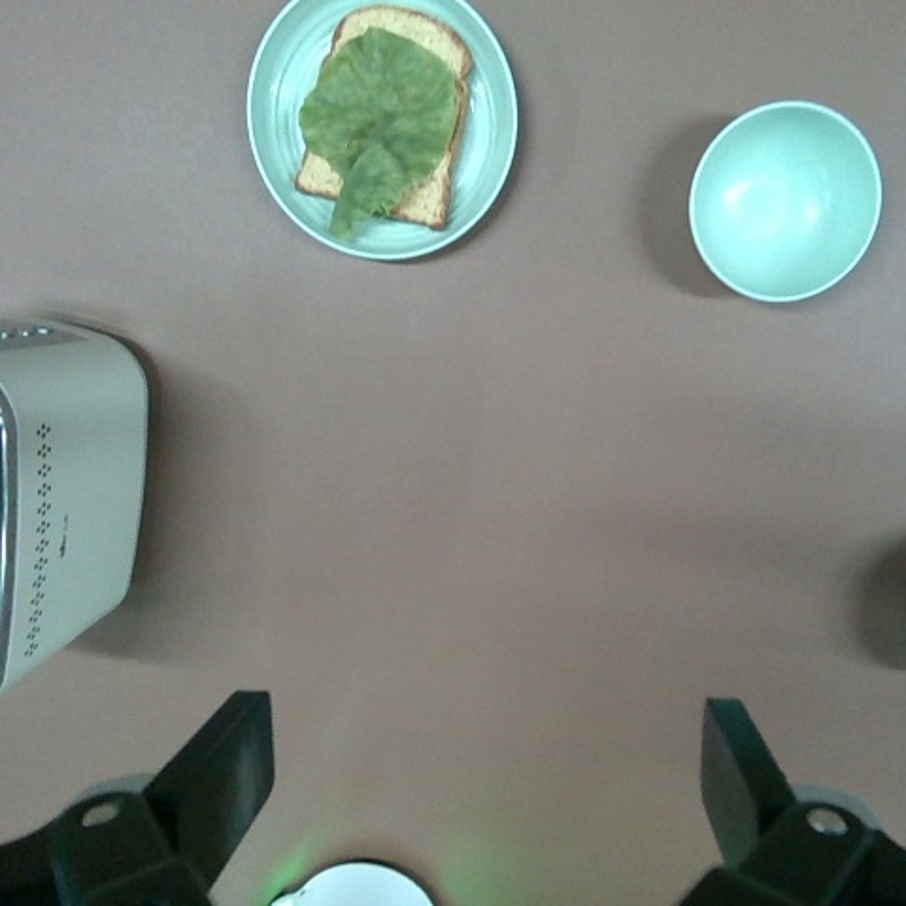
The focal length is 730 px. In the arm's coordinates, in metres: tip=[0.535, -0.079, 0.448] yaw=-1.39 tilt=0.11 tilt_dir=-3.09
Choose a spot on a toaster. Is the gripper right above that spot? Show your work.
Toaster: at (34, 404)
Going straight down, the gripper lands at: (529, 430)
Offset right in the image ≈ -0.311 m
Offset up in the image ≈ 0.046 m
Image right, in the arm's axes = (cos(yaw), sin(yaw)) = (cos(-1.39), sin(-1.39)) = (0.180, -0.984)
Image up, in the arm's axes = (-sin(yaw), cos(yaw)) = (0.984, 0.180)
Move = offset right · image right + offset up · image up = -0.311 · (0.180, -0.984) + 0.046 · (0.984, 0.180) = (-0.011, 0.314) m
Target = tip + move = (0.535, -0.079) + (-0.011, 0.314) = (0.524, 0.235) m
Distance to move = √((-0.011)² + 0.314²) = 0.314 m
Lined up (within 0.02 m)? 0.314 ≥ 0.02, so no
